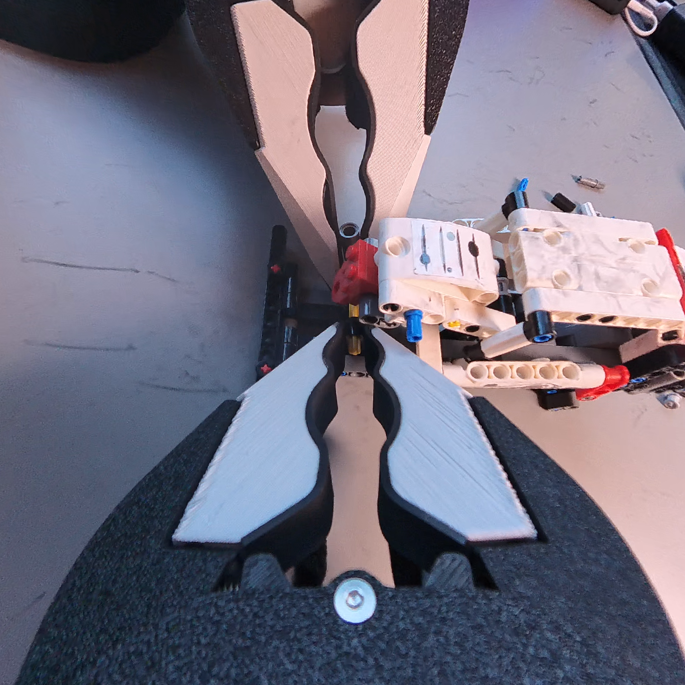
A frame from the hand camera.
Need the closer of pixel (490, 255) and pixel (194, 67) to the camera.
pixel (490, 255)
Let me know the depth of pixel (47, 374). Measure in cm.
14.5 cm
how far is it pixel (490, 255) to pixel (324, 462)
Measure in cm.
9.0 cm
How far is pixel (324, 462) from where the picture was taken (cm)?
7.7 cm
